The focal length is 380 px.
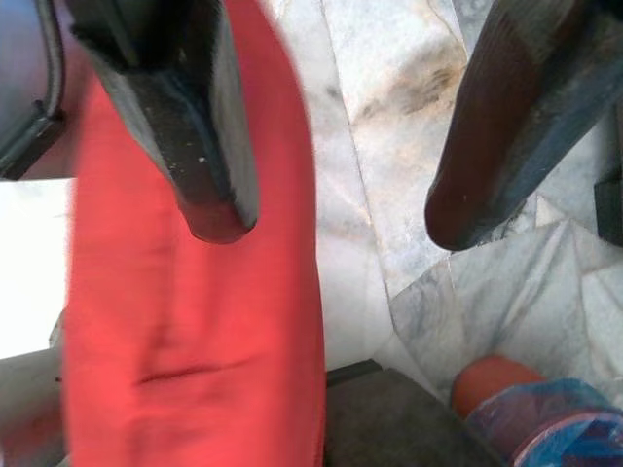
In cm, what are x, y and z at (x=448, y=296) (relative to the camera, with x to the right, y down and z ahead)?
(28.4, 12.7, 81.3)

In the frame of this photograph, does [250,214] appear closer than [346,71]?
Yes

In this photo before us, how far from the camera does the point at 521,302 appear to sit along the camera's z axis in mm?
839

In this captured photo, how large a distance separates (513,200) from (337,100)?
2.229 ft

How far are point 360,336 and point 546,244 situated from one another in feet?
1.467

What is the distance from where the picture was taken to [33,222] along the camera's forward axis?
679mm

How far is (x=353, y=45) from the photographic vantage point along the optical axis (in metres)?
0.693

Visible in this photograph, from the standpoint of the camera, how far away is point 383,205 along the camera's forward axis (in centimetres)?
75.8

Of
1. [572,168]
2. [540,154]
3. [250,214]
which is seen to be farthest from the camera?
[572,168]

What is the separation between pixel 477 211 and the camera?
8.0 cm

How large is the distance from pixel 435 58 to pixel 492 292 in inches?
19.40

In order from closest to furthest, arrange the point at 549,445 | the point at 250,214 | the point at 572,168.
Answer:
the point at 250,214 < the point at 549,445 < the point at 572,168

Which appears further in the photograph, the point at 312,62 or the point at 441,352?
the point at 441,352

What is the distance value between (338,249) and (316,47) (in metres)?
0.377

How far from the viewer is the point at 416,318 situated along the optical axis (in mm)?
814

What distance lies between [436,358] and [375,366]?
0.159m

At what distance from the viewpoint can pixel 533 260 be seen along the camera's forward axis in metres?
0.824

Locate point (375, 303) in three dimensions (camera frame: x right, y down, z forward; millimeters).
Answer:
(126, 137, 796)

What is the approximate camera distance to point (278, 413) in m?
0.143

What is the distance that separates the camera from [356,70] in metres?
0.703

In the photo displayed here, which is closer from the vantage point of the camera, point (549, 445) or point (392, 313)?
point (549, 445)

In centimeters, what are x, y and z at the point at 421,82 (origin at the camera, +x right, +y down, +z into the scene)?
(20.3, -29.1, 72.1)

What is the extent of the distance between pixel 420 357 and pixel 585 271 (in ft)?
1.367
